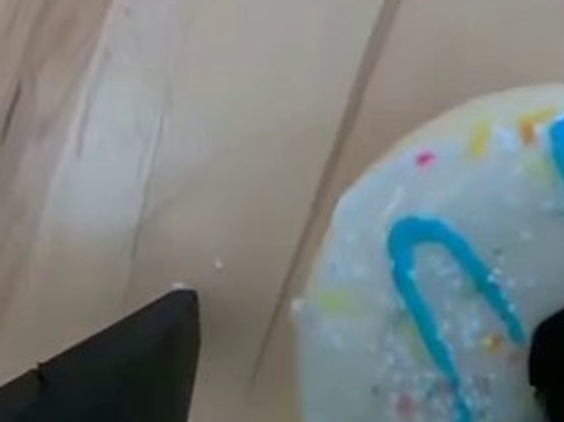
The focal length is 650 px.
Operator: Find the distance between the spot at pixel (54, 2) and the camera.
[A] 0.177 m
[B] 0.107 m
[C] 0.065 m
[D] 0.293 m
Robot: B
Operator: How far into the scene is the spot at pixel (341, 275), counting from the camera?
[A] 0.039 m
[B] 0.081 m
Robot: B
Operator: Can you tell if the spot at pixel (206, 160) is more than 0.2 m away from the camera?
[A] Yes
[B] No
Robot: B
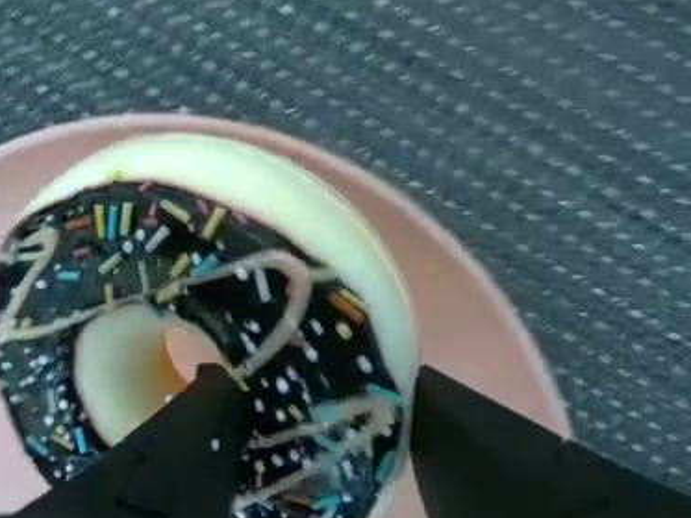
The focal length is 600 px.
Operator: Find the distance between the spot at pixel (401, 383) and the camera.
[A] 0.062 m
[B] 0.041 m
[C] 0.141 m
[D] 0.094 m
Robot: D
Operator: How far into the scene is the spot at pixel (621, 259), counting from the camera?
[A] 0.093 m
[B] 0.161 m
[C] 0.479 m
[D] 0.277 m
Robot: B
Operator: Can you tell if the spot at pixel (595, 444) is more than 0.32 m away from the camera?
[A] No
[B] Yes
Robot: A
